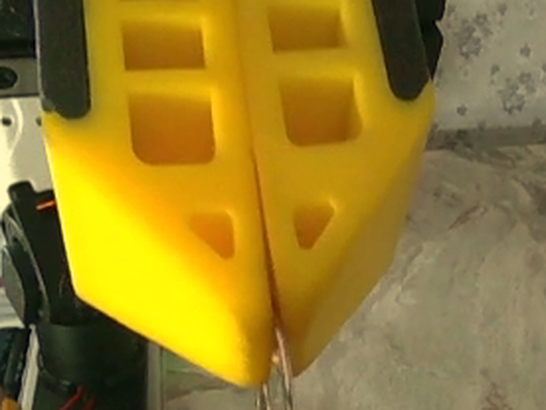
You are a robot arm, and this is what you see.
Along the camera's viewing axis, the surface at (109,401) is 492 mm out.
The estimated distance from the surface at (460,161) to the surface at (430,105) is 663 mm.
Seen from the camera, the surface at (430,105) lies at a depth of 102 mm.
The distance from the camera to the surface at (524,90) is 805 mm.
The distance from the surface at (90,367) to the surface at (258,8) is 410 mm.
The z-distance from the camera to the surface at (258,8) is 103 mm.
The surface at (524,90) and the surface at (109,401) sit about 542 mm from each other.
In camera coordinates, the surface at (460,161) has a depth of 745 mm.
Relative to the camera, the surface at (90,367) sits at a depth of 477 mm.
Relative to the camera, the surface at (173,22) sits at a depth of 102 mm.
